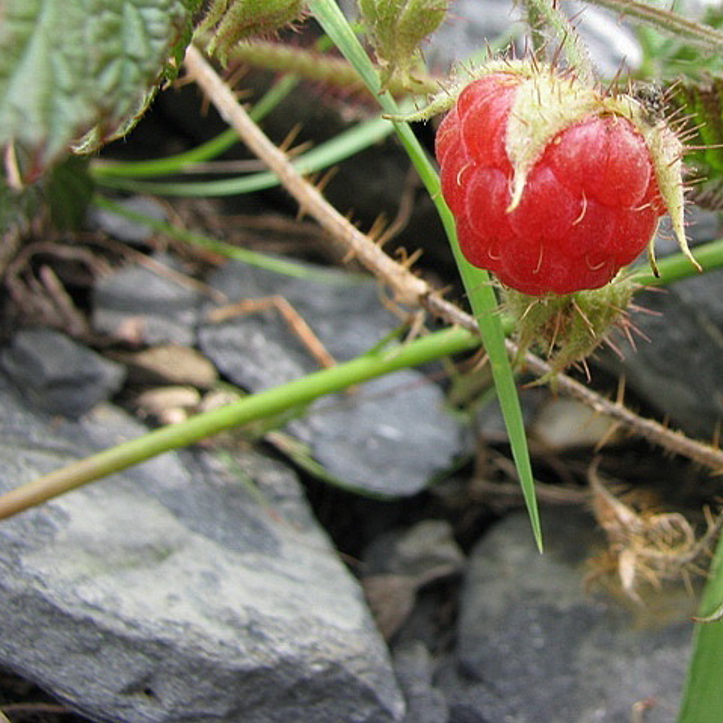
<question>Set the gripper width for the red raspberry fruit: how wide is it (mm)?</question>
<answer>approx. 13 mm</answer>
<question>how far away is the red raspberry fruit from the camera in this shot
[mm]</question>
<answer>approx. 83 mm</answer>
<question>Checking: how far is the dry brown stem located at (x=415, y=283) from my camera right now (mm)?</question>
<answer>approx. 113 mm</answer>
